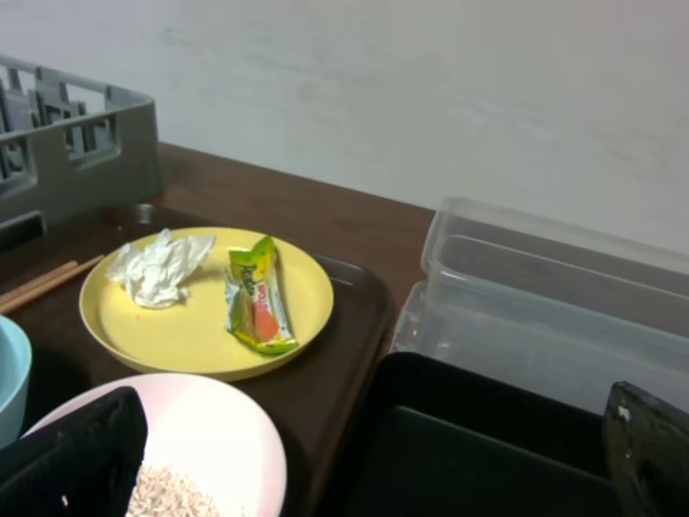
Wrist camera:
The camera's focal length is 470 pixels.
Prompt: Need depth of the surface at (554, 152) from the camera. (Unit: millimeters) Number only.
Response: 538

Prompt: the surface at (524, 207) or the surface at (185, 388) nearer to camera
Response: surface at (185, 388)

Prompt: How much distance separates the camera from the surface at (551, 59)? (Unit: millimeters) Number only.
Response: 495

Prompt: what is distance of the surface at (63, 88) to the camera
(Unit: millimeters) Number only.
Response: 538

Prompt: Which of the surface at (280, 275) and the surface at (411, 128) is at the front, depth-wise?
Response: surface at (280, 275)

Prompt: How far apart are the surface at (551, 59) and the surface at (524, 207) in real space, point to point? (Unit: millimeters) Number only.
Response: 174

